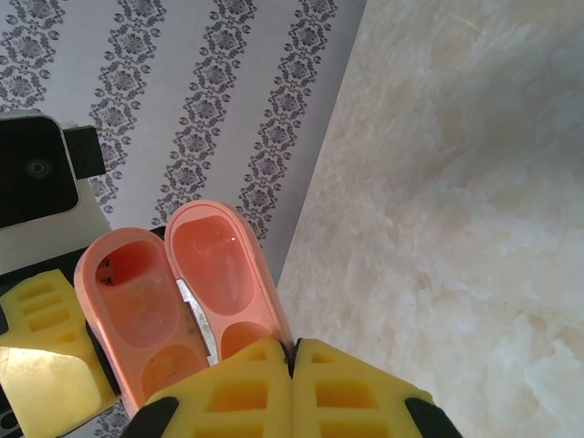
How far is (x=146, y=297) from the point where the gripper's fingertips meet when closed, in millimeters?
42

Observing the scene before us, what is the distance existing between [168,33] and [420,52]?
414mm

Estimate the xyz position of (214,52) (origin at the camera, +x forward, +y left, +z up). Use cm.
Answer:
(60.0, 13.0, 28.6)

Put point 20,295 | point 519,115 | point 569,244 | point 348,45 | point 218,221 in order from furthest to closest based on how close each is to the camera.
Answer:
1. point 348,45
2. point 519,115
3. point 569,244
4. point 20,295
5. point 218,221

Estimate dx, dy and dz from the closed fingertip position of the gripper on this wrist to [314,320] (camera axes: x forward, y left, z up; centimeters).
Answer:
(34.7, -2.7, -8.5)

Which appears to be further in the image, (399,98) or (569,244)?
(399,98)

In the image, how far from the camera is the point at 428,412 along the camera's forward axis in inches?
2.29

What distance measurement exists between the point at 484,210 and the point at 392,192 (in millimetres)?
122

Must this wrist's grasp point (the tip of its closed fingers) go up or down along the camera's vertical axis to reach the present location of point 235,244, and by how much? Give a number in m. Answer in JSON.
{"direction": "up", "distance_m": 0.030}

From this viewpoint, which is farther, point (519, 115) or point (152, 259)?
point (519, 115)

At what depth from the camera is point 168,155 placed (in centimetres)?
61.1

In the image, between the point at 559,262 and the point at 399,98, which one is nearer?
the point at 559,262

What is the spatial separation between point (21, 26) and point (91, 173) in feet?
1.796

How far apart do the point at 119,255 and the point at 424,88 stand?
1.091 feet

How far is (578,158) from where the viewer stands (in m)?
0.182

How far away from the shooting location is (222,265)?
89mm

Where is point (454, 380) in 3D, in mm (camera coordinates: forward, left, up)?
(218, -100, -97)

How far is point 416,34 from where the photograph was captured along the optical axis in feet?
1.271

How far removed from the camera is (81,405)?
9.4cm

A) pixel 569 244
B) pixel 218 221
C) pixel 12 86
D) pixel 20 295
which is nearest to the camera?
pixel 218 221

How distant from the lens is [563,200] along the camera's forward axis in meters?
0.183

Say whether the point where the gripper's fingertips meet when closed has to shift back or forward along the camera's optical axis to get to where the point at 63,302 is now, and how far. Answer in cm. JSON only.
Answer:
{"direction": "forward", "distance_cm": 2.0}

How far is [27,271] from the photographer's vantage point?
0.143m

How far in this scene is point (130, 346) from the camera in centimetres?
9.3

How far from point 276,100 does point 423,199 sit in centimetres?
41.6

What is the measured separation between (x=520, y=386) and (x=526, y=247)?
7.2 centimetres

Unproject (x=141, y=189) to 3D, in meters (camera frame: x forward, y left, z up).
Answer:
(0.610, 0.256, 0.057)
